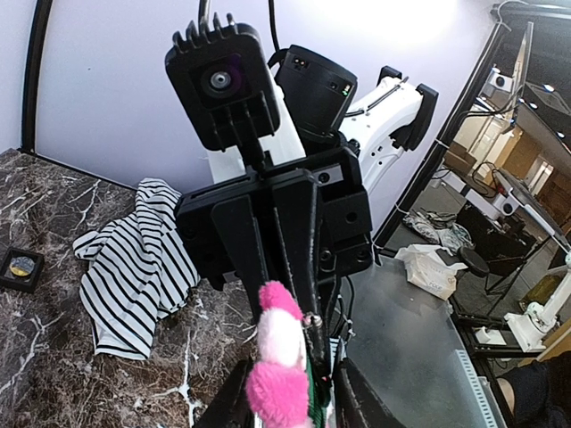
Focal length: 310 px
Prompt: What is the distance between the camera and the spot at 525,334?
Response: roughly 696mm

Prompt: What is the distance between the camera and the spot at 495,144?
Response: roughly 3849mm

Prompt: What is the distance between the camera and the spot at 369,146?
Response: roughly 326mm

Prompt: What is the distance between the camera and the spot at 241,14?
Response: roughly 520mm

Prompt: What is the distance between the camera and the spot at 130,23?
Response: roughly 510mm

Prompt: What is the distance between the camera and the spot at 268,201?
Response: roughly 140mm

